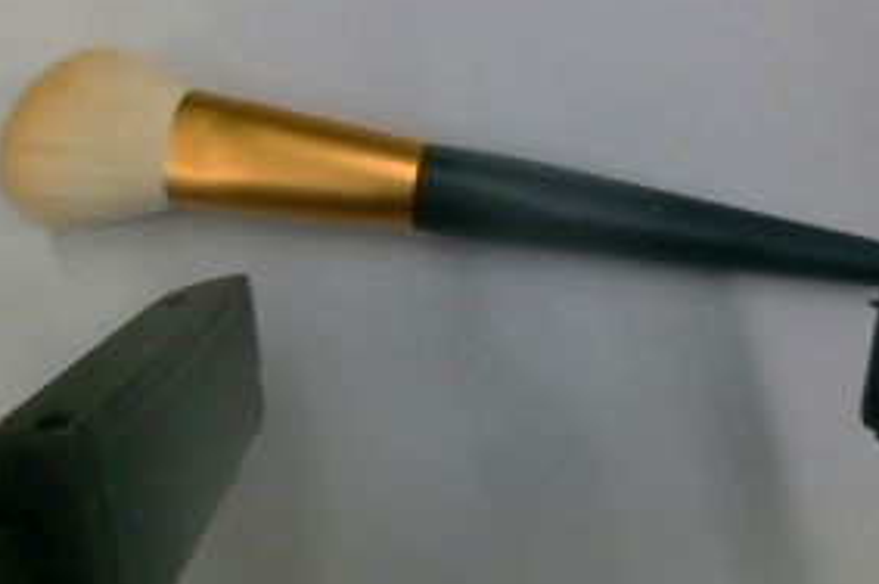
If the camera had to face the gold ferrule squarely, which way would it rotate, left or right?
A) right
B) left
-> B
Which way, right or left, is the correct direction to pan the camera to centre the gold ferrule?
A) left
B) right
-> A
